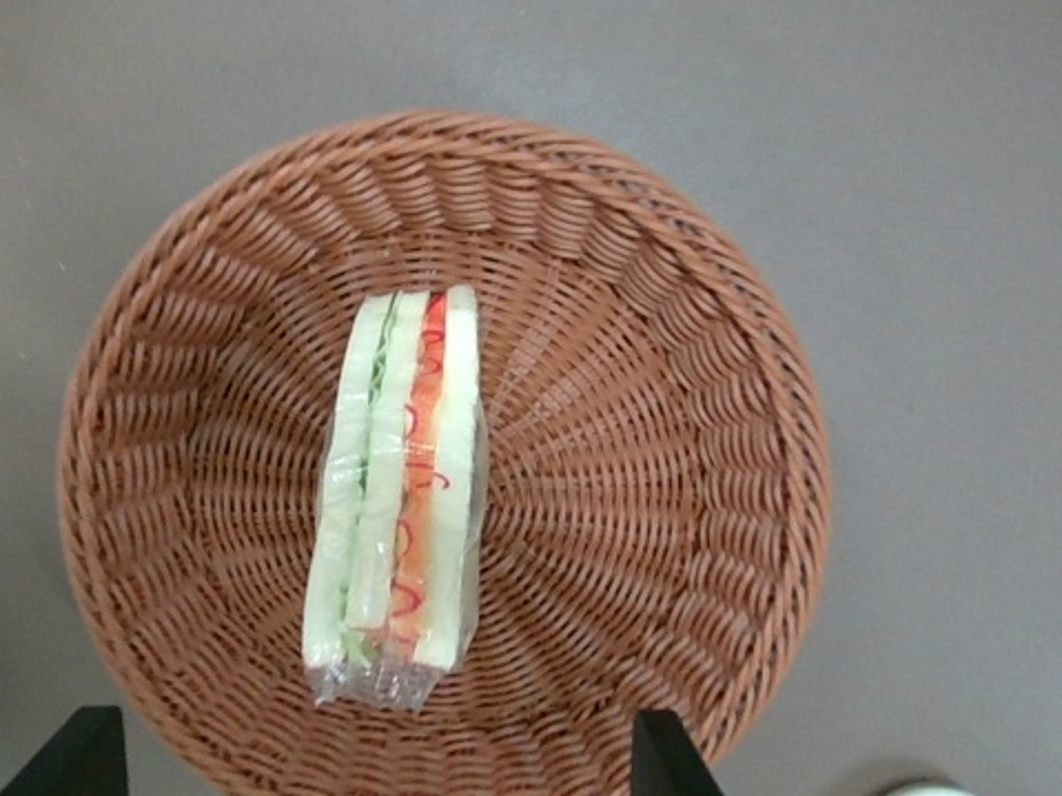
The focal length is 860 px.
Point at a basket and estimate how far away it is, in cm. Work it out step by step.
Position in the image: (666, 457)
Edges: (134, 700), (753, 270)
Span in pixels = √((753 − 134)² + (700 − 270)²) = 754 px
Physical span ≈ 28.8 cm
Distance from the camera = focal length × physical span / span in pixels = 860 × 28.8 / 754 = 32.8 cm
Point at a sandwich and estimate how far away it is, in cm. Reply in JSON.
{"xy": [395, 499], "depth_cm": 27.7}
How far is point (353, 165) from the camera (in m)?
0.308
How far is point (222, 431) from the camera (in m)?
0.369
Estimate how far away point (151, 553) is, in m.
0.361
